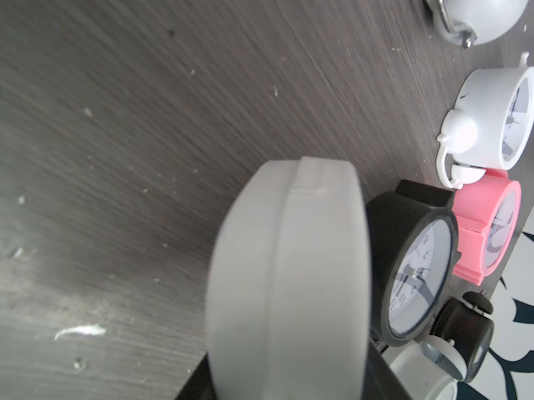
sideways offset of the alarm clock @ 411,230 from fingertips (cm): 7.0 right
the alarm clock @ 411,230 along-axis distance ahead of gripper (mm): 77
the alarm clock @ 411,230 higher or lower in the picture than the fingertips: higher
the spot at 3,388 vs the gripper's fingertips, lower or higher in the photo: lower
